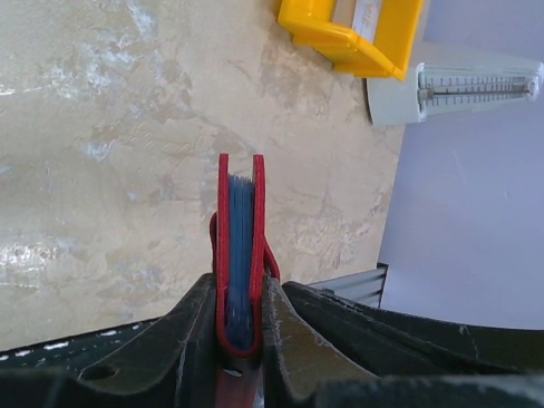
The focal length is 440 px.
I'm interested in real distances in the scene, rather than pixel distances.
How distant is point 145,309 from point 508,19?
2.207 feet

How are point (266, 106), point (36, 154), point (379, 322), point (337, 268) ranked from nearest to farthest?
point (379, 322) → point (36, 154) → point (266, 106) → point (337, 268)

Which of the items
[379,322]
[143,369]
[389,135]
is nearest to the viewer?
[143,369]

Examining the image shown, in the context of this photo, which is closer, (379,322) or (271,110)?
(379,322)

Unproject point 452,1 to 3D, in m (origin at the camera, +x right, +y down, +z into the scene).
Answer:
(0.296, -0.332, 0.721)

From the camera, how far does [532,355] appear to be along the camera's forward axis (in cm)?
12.5

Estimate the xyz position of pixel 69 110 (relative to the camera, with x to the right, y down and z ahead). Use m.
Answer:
(-0.135, -0.062, 0.287)

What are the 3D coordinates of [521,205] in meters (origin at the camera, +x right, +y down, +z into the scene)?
(0.377, 0.003, 0.659)

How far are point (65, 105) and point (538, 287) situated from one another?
670mm

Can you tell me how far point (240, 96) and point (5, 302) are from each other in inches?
10.19

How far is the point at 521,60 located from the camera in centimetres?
52.2

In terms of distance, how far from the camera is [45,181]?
0.283m

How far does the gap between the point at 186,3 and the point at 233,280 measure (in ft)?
0.942

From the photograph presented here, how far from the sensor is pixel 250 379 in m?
0.125

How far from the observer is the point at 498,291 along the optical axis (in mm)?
676

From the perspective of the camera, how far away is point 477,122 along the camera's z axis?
2.282ft

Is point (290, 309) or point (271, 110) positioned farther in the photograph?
point (271, 110)

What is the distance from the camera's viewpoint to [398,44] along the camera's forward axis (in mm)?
507

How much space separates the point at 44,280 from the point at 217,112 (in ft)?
0.658

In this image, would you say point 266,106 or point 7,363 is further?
point 266,106

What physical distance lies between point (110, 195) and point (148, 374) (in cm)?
27.5

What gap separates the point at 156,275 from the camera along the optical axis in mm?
374

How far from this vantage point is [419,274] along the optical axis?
74.8 cm
